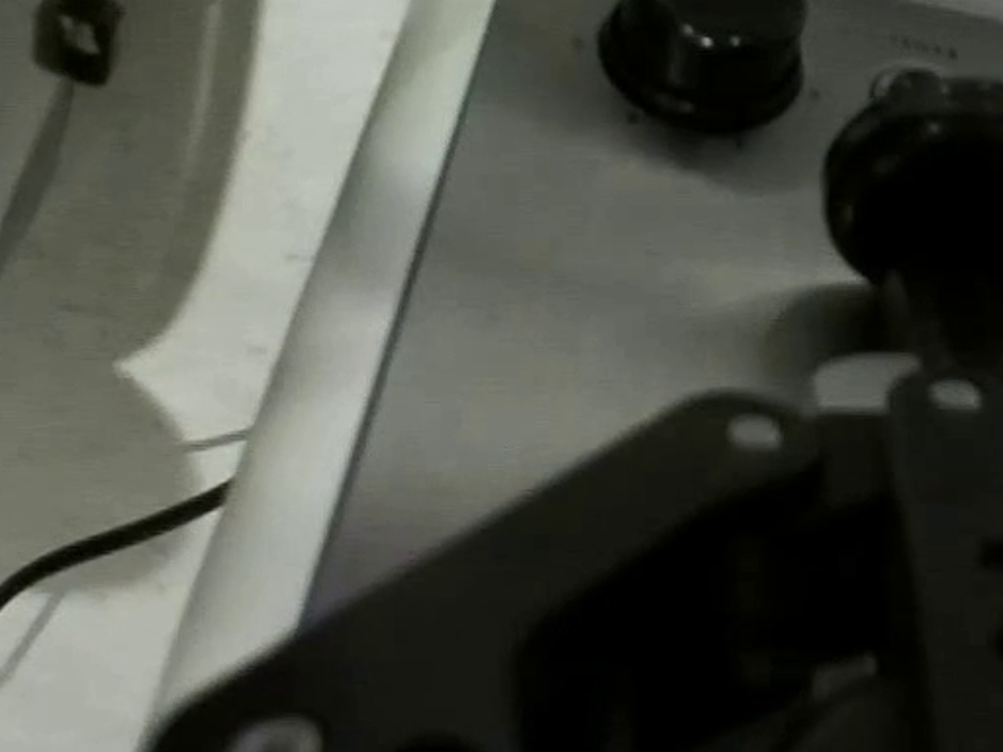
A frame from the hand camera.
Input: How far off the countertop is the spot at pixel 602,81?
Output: 6 cm
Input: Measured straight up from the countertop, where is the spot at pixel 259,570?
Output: 14 cm
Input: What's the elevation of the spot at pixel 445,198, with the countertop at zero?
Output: 9 cm
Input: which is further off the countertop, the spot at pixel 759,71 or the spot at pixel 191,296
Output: The spot at pixel 759,71
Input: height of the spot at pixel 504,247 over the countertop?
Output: 9 cm
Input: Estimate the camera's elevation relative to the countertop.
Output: 21 cm
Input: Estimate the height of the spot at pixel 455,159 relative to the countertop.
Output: 8 cm
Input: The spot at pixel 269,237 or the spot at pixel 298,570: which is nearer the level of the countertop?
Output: The spot at pixel 269,237
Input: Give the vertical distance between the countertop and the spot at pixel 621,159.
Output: 7 cm
